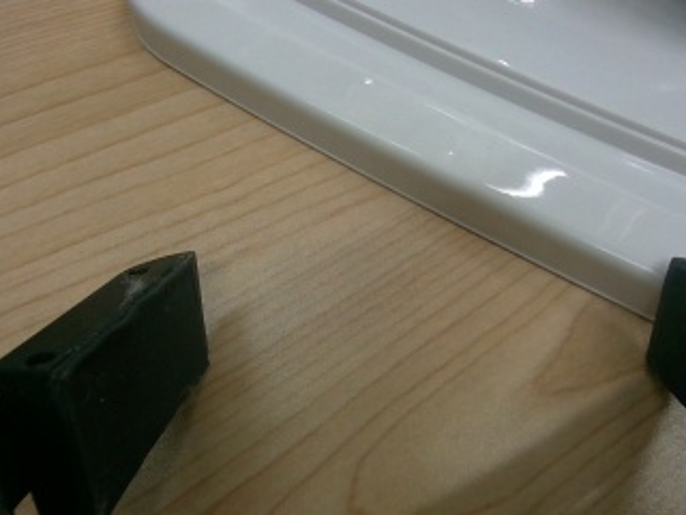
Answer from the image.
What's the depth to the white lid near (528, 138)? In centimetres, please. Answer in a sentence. The z-distance from the camera to the white lid near (528, 138) is 10.5 cm.
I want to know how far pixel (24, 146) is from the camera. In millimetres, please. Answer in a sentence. In this image, the depth of pixel (24, 146) is roughly 131 mm.
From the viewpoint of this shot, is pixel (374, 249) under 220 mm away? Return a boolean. true
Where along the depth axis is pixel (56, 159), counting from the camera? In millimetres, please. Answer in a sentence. Seen from the camera, pixel (56, 159) lies at a depth of 129 mm.
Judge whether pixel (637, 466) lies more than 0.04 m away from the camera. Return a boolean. true
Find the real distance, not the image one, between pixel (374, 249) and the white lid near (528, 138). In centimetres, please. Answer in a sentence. In the real scene, pixel (374, 249) and the white lid near (528, 138) are separated by 4.4 cm, point to point.
